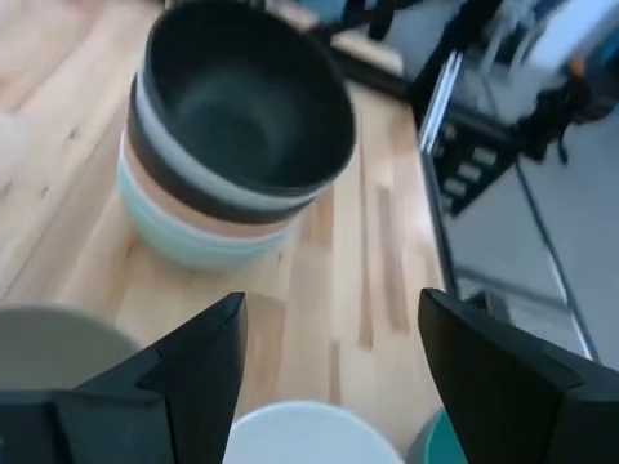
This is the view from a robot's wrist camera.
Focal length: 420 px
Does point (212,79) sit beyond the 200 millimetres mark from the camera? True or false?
true

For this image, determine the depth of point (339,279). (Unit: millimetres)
427 millimetres from the camera.

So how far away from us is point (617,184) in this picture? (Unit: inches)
Approximately 116.7 inches.

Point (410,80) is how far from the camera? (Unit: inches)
Close to 29.1 inches.

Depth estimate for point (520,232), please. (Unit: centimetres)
208.8 centimetres, roughly.

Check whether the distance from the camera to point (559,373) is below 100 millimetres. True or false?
true

